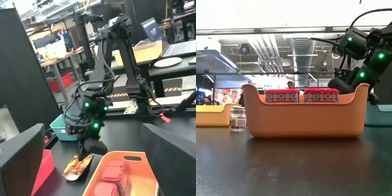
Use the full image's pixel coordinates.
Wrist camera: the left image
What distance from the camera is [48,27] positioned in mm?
5000

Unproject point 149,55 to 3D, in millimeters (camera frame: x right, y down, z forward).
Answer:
(303, -255, 1096)

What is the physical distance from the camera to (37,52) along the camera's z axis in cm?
316.7

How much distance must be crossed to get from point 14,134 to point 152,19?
2.918 m

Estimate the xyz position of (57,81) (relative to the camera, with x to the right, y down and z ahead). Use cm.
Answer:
(-79.2, -32.3, 336.7)

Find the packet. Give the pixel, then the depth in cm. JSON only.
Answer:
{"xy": [79, 164], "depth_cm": 58.5}

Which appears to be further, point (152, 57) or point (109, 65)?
point (152, 57)

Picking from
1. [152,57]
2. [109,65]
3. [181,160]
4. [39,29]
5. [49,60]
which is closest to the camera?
[181,160]

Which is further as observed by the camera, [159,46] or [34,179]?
[159,46]

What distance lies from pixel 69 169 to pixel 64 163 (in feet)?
0.212

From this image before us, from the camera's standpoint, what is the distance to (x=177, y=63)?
3.663 ft

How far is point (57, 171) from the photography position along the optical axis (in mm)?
599

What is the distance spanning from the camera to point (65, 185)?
0.529m

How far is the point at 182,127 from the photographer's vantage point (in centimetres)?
64.5

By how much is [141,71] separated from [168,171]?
1.109 m

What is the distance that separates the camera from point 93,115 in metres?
0.522

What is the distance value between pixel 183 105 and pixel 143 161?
0.344m

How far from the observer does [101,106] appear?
53.6 centimetres
